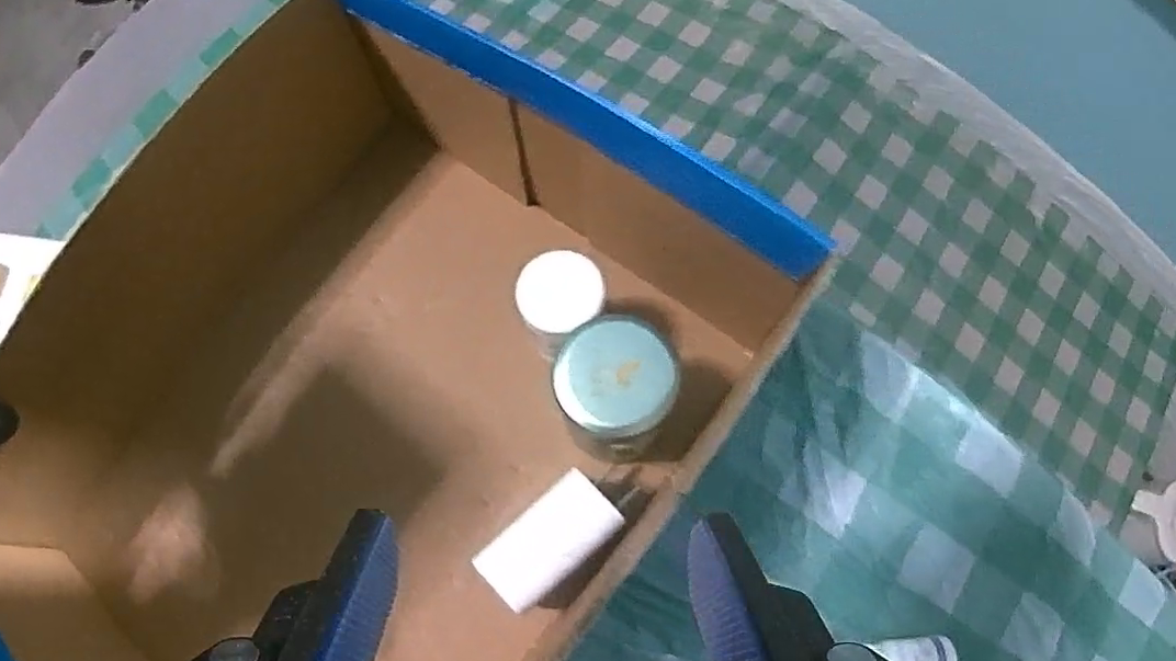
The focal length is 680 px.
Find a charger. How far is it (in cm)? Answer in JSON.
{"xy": [549, 553], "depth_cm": 22.2}
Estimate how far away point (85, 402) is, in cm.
25.4
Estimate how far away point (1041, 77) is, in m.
0.527
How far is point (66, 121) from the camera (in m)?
0.368
